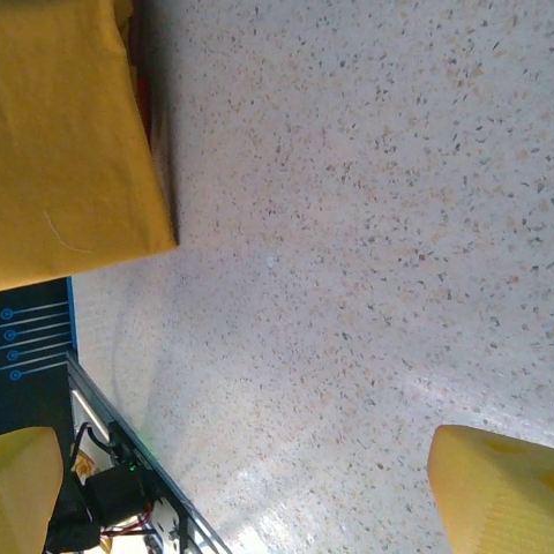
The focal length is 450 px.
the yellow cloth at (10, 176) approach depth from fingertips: 0.25 metres.
